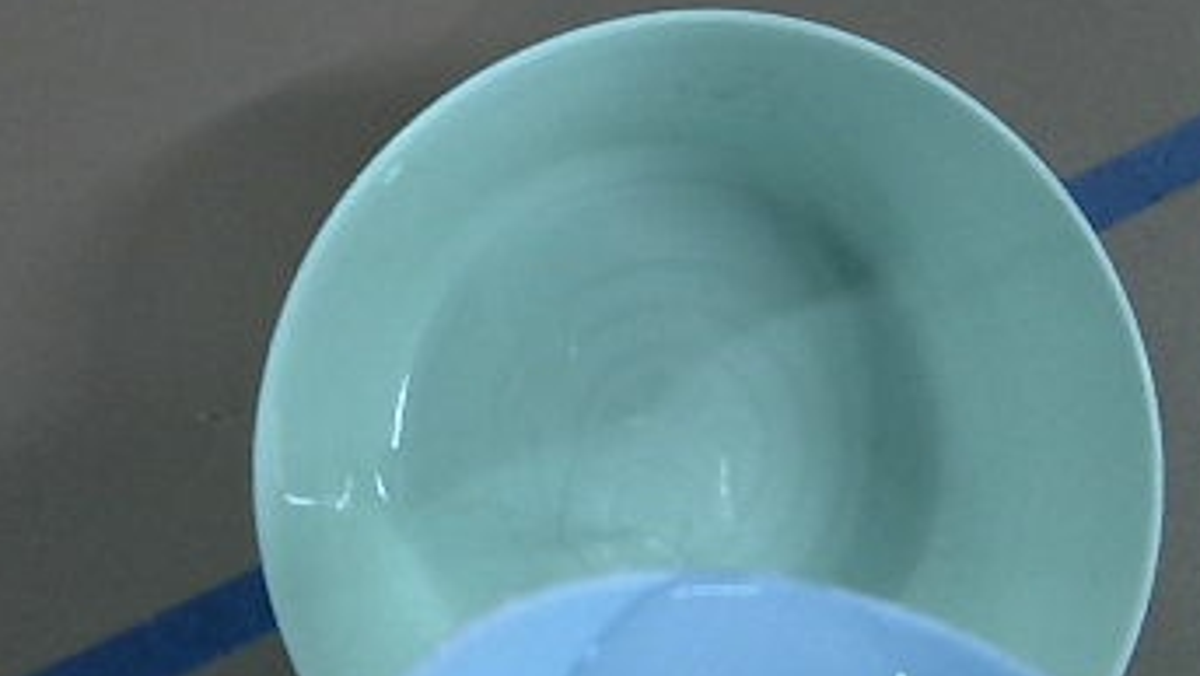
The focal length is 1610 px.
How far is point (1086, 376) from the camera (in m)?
0.228
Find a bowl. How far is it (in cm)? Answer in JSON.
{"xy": [708, 288], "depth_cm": 25.6}
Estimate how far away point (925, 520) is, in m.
0.251
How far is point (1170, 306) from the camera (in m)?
0.266
